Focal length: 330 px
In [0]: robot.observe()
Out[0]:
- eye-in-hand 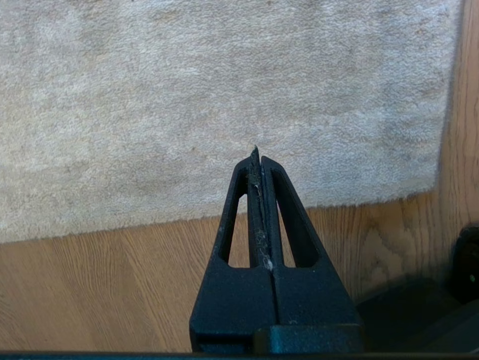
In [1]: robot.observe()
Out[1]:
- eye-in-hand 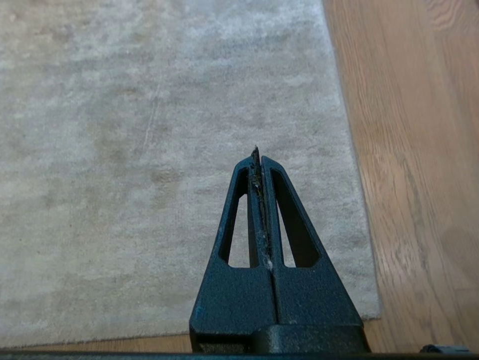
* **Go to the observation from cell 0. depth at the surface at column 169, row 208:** 496 mm.
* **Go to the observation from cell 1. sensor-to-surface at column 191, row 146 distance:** 752 mm.
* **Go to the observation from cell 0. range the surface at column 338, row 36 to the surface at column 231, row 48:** 131 mm.
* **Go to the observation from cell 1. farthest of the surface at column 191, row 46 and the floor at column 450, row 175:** The surface at column 191, row 46.
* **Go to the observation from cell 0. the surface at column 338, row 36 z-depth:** 398 mm.
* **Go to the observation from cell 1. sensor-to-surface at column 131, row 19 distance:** 873 mm.
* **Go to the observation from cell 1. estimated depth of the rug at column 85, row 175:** 735 mm.
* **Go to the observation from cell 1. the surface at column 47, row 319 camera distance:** 647 mm.
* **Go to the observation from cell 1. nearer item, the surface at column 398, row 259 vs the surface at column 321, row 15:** The surface at column 398, row 259.
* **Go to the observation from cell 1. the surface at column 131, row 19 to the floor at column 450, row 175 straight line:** 879 mm.
